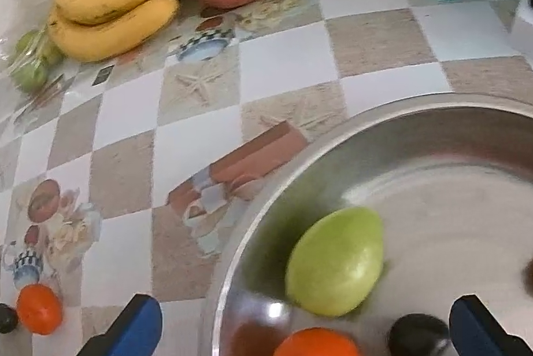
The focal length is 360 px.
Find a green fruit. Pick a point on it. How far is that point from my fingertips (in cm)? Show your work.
Where the fingertips would meet: pixel (306, 296), depth: about 12.9 cm
Green fruit: pixel (335, 264), depth: about 14.7 cm
Forward = object depth - fingertip depth = 14.7 - 12.9 = 1.8 cm
Right of the fingertips: about 1.2 cm
Down from the fingertips: about -0.9 cm
Distance = sqrt(forward^2 + right^2 + down^2) = sqrt(1.8^2 + 1.2^2 + (-0.9)^2) = 2.3 cm
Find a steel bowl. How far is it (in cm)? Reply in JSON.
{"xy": [473, 183], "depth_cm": 17.3}
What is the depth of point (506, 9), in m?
0.217
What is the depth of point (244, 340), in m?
0.157
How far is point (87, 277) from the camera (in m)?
0.216
